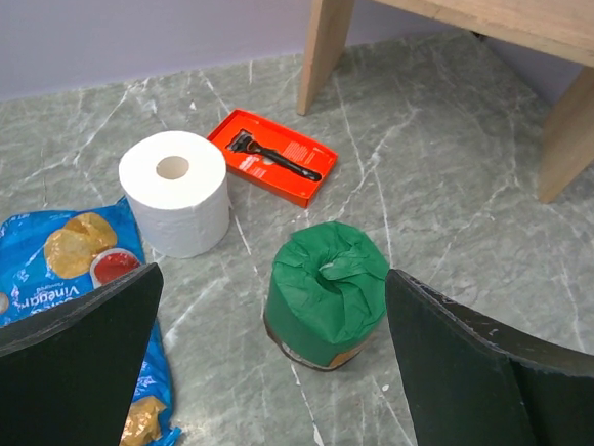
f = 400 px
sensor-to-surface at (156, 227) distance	0.43m
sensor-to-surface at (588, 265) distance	0.54m
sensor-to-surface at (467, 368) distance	0.08m
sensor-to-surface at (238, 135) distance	0.58m
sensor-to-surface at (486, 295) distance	0.49m
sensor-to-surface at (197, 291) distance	0.46m
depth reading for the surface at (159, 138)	0.44m
